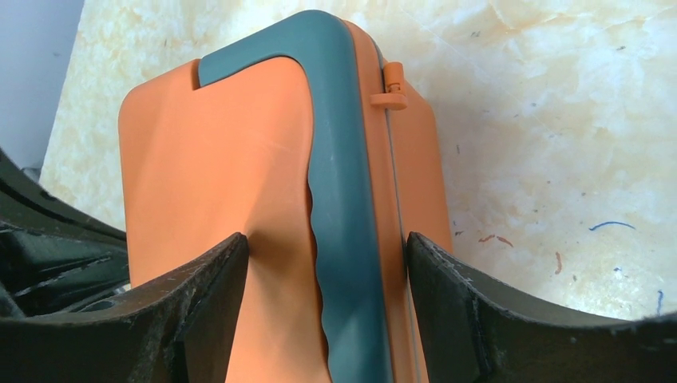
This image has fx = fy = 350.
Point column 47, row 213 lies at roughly 19.6 cm from the camera.
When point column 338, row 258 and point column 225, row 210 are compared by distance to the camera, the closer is point column 338, row 258.
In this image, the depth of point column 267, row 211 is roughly 14.2 cm.
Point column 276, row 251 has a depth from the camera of 13.9 cm.
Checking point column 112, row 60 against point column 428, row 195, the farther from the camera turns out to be point column 112, row 60.
